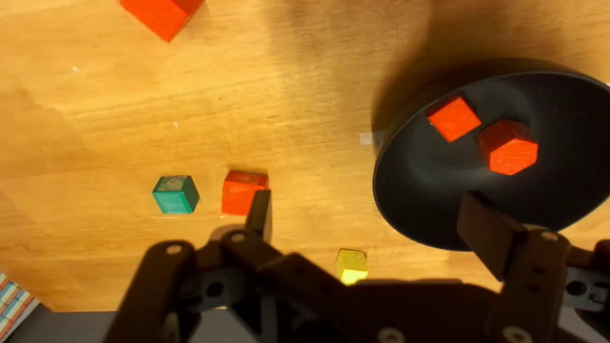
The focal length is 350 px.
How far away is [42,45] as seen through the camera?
0.281m

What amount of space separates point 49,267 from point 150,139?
1.099ft

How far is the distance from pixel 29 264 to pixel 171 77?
0.427 metres

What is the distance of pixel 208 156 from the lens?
1.133 ft

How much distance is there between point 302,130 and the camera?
0.316m

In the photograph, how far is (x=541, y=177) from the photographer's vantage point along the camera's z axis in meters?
0.294

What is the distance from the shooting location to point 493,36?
24.9 cm

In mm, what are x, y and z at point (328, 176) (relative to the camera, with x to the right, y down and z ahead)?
(22, 3, 351)

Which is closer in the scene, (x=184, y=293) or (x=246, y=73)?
(x=184, y=293)

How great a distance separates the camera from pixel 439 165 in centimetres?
32.1

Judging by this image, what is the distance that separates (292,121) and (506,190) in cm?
20.1

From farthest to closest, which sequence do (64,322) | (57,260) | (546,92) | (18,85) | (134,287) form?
(64,322)
(57,260)
(18,85)
(546,92)
(134,287)

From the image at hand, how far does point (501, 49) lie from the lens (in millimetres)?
255

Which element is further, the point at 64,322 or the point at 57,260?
the point at 64,322

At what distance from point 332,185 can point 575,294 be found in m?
0.254

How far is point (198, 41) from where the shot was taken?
10.56 inches

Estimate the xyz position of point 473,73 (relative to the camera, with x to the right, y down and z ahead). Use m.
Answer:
(0.103, -0.062, 0.217)

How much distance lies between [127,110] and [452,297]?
1.035 ft

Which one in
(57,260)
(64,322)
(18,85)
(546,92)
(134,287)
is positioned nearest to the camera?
(134,287)

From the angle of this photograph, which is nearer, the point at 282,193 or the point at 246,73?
the point at 246,73

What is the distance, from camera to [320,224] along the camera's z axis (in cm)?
40.1

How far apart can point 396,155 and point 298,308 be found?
9.10 inches

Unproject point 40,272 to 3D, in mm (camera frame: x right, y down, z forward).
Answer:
(-401, 149, 528)
